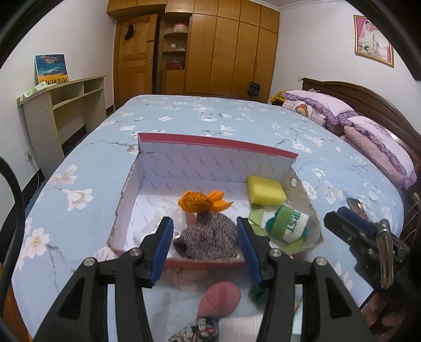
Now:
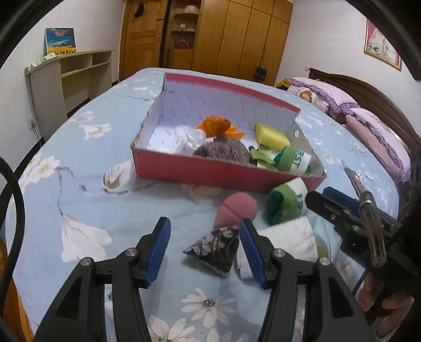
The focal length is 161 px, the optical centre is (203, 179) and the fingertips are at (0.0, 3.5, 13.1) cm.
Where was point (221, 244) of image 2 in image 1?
[199, 340]
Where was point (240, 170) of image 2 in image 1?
[223, 264]
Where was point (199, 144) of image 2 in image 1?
[178, 233]
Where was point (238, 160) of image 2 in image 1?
[221, 249]
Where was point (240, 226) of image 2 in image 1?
[216, 329]
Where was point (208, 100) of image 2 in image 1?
[190, 158]
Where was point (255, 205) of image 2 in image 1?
[238, 296]
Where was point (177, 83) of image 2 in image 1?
[153, 144]
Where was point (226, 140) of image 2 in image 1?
[209, 220]
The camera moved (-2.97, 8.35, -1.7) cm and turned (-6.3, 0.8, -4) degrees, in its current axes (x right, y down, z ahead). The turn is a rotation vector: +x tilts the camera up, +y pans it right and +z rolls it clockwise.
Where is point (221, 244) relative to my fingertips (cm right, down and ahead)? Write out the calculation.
Match in image 1: (199, 340)
Lens distortion: too large to triangulate
Estimated depth: about 12.5 cm
Right of the camera: about 1.5 cm
Down from the camera: about 5.4 cm
Offset = (right, down, depth) - fingertips = (1.5, 5.4, 12.5) - (0.0, 3.5, 13.1) = (1.5, 1.9, -0.6) cm
Would the fingertips close on that exact spot? maybe
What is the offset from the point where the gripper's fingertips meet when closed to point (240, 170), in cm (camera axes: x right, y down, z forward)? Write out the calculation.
Match in image 1: (223, 264)
Lens distortion: too large to triangulate
Estimated depth: about 17.9 cm
Right of the camera = (x - centre x) * depth / focal length = (240 - 203) * 17.9 / 161 = 4.1 cm
Down from the camera = (y - centre y) * depth / focal length = (170 - 179) * 17.9 / 161 = -1.0 cm
Offset = (right, down, depth) - fingertips = (4.1, -1.0, 17.9) - (0.0, 3.5, 13.1) = (4.1, -4.5, 4.8) cm
Would the fingertips close on that exact spot? no
